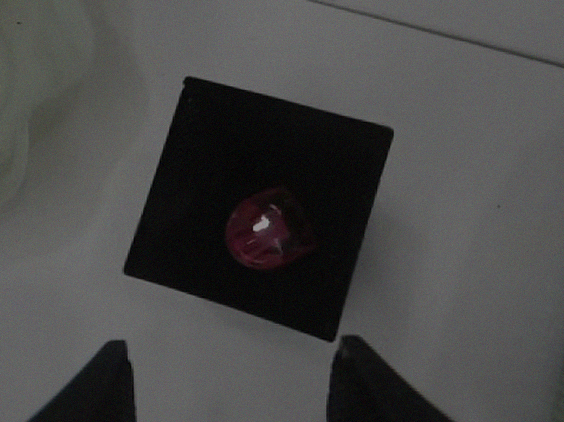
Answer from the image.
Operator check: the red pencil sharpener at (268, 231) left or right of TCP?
Right.
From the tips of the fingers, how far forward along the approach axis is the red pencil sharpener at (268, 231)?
12.0 cm.
